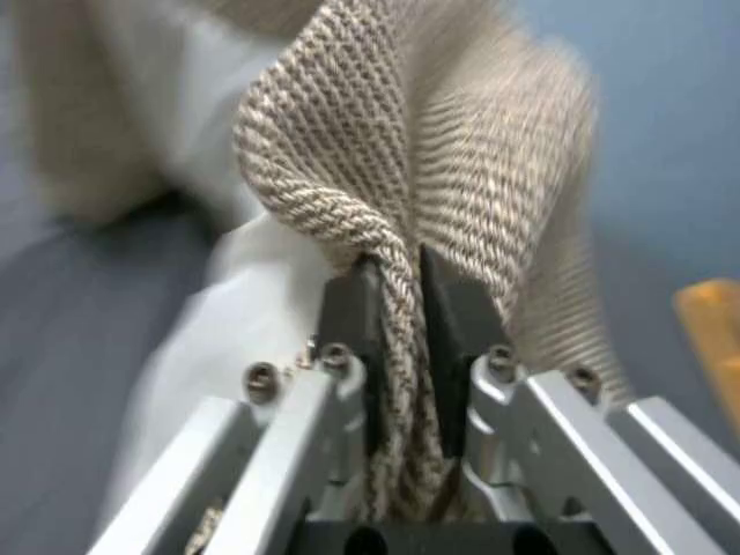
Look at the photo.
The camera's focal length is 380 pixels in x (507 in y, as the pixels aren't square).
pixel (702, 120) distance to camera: 34.7 centimeters.
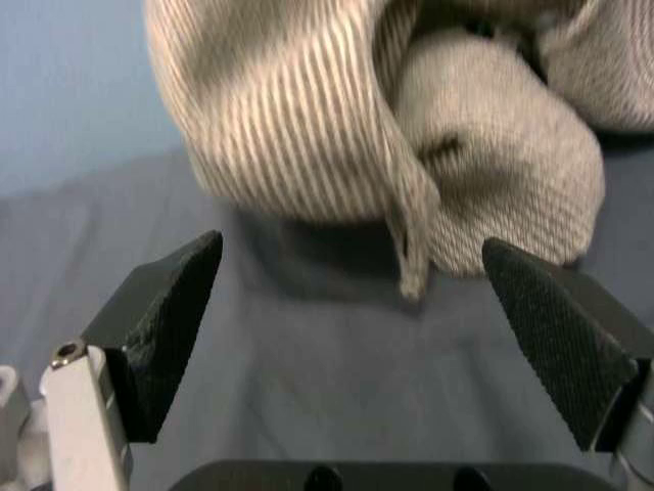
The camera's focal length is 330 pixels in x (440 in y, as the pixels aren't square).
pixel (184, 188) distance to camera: 32.8 centimeters.
